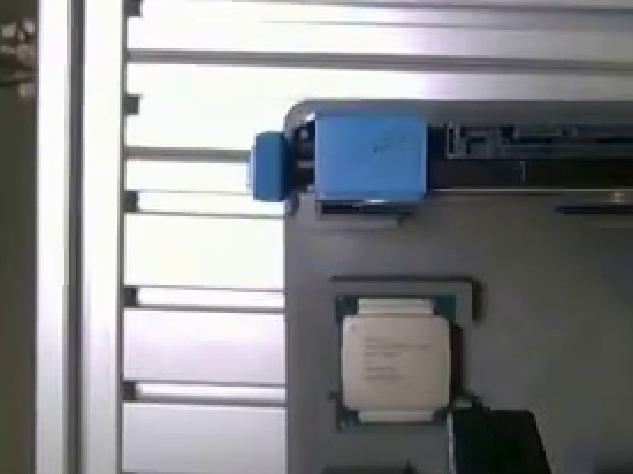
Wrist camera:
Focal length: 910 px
1. distance from camera to point (408, 224)? Use millimeters. Leave out the unit.
361
2. For this image, is point (293, 231) less than 300 mm away from the camera? Write 1 for yes and 0 for no.
0
3. Depth-wise, which is further back, point (26, 132) or point (392, 65)?
point (26, 132)
4. distance from camera to point (63, 79)? Use millimeters. Leave out the unit.
379
